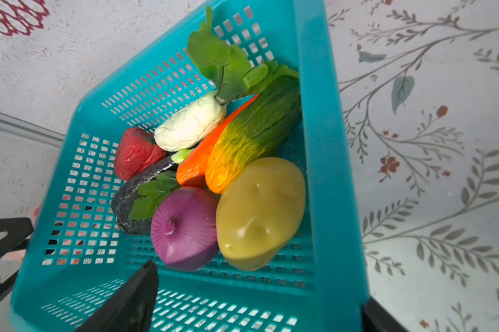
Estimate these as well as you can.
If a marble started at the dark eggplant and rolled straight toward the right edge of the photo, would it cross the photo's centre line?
Yes
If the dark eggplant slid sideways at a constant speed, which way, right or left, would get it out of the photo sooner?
Left
